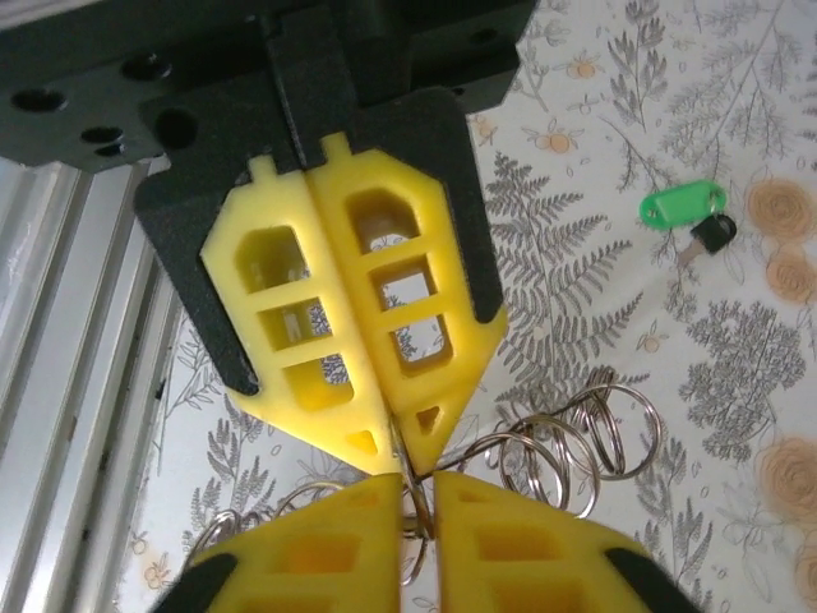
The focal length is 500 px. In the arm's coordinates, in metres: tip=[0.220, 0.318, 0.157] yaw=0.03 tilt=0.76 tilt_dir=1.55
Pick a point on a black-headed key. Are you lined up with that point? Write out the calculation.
Black-headed key: at (716, 230)
Spot straight below the gripper: (400, 482)
Gap right in the image ≈ 0.173 m
Gap up in the image ≈ 0.126 m
Image right, in the arm's axes = (cos(yaw), sin(yaw)) = (cos(0.03), sin(0.03)) = (1.000, 0.030)
Image up, in the arm's axes = (-sin(yaw), cos(yaw)) = (-0.030, 1.000)
Move = gap right * image right + gap up * image up = 0.173 * (1.000, 0.030) + 0.126 * (-0.030, 1.000) = (0.169, 0.131) m
New position = tip + move = (0.220, 0.318) + (0.169, 0.131) = (0.389, 0.449) m
Length of the move = sqrt(0.169^2 + 0.131^2) = 0.214 m
Lined up (within 0.02 m)? 0.214 >= 0.02, so no
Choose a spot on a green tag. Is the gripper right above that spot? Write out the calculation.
Green tag: at (691, 203)
Spot straight below the gripper: (400, 482)
Gap right in the image ≈ 0.160 m
Gap up in the image ≈ 0.141 m
Image right, in the arm's axes = (cos(yaw), sin(yaw)) = (cos(0.03), sin(0.03)) = (1.000, 0.030)
Image up, in the arm's axes = (-sin(yaw), cos(yaw)) = (-0.030, 1.000)
Move = gap right * image right + gap up * image up = 0.160 * (1.000, 0.030) + 0.141 * (-0.030, 1.000) = (0.156, 0.146) m
New position = tip + move = (0.220, 0.318) + (0.156, 0.146) = (0.376, 0.464) m
Length of the move = sqrt(0.156^2 + 0.146^2) = 0.214 m
Lined up (within 0.02 m)? 0.214 >= 0.02, so no
